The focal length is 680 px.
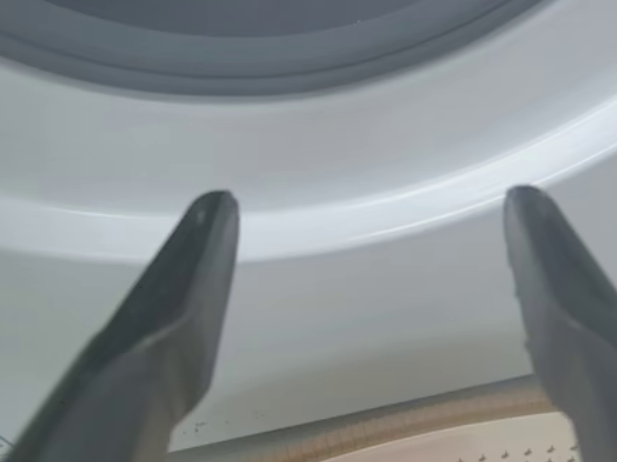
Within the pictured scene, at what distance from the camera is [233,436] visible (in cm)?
49.0

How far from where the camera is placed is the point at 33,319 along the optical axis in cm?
34.7

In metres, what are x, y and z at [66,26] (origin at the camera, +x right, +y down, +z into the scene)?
(-0.085, -0.072, 0.245)

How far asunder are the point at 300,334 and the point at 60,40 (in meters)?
0.206

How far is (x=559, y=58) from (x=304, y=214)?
0.136 meters

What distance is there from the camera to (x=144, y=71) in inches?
10.31

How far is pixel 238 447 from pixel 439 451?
0.187 meters

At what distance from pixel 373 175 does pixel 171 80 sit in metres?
0.102

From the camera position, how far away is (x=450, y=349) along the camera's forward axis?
1.398ft

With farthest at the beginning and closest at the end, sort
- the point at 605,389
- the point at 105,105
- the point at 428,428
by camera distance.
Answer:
the point at 428,428 → the point at 105,105 → the point at 605,389

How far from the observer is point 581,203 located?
31.9 cm

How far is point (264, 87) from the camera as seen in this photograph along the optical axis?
10.75 inches

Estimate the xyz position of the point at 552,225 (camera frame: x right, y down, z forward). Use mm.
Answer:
(35, -1, 95)

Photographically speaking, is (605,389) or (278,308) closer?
(605,389)

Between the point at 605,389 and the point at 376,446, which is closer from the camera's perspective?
the point at 605,389

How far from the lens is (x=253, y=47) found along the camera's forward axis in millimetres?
259

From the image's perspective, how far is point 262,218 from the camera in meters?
0.326

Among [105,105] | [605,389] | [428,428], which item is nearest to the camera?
[605,389]

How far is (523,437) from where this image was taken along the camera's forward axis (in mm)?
362

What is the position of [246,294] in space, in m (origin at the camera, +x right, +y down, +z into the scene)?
(-0.030, 0.031, 0.349)

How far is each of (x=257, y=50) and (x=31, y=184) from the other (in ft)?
0.376

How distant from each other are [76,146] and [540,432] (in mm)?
268
